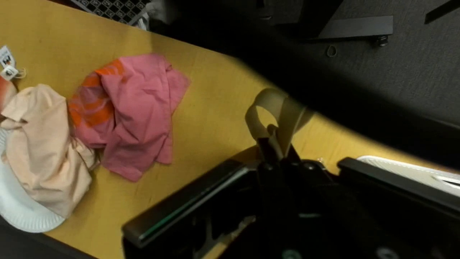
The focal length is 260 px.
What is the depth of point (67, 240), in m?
0.55
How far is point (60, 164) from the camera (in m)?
0.45
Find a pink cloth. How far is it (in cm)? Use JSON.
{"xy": [125, 101], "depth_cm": 41.9}
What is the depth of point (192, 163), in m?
0.47
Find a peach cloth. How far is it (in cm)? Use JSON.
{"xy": [50, 159], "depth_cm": 44.0}
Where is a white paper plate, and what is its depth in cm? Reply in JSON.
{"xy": [27, 216], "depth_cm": 54.8}
